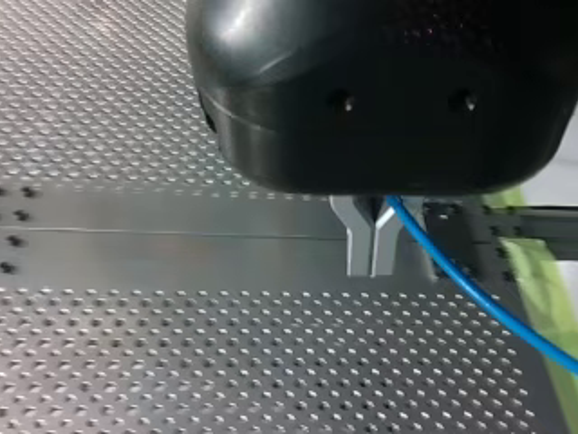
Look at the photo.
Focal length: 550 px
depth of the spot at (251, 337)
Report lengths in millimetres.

About 510 mm.

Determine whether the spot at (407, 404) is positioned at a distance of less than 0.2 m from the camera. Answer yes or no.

No.

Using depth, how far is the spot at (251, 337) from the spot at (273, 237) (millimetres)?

About 115 mm.

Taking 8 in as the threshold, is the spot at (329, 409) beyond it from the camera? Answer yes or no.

Yes.

